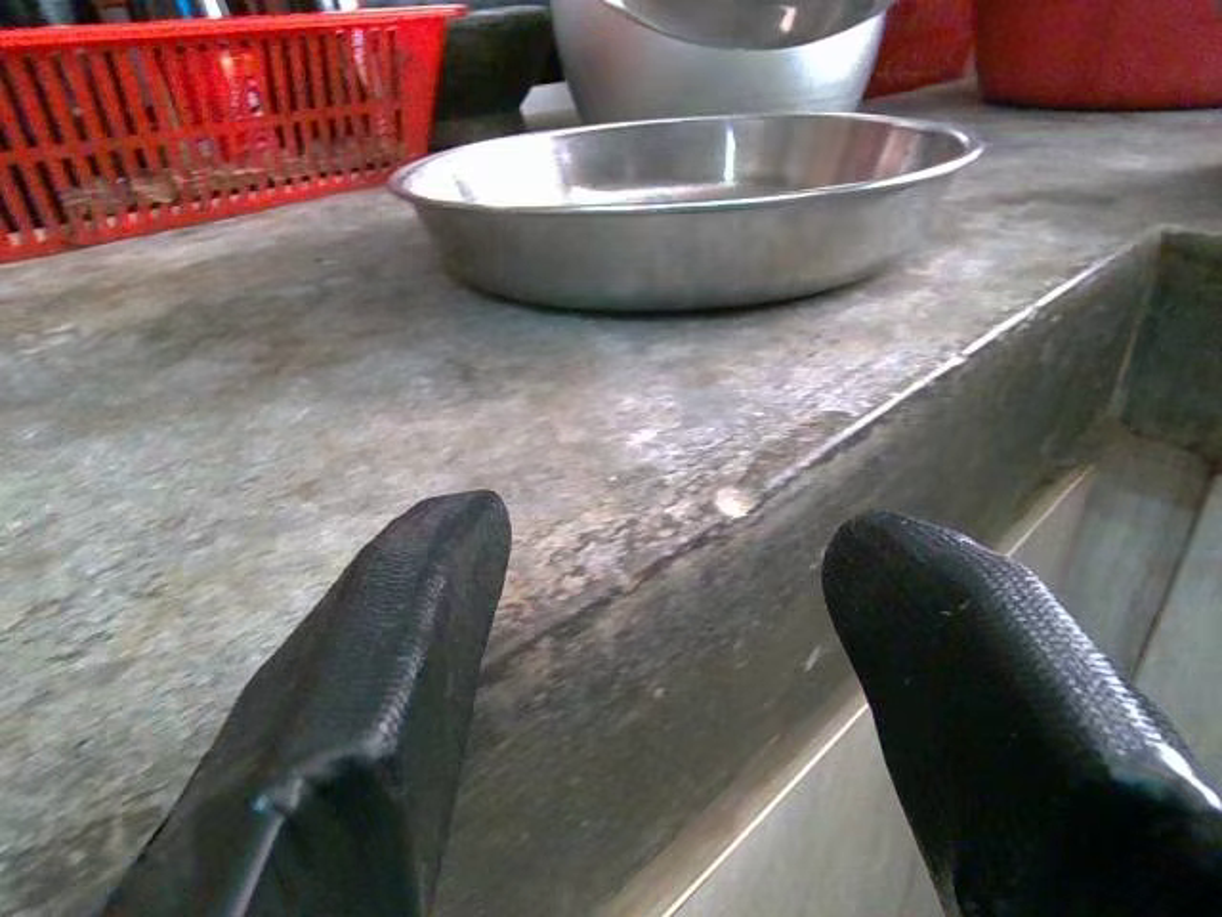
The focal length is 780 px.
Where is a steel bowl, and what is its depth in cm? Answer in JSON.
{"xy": [760, 209], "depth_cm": 18.9}
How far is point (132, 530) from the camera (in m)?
0.136
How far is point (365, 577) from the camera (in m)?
0.077
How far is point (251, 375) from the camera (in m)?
0.197
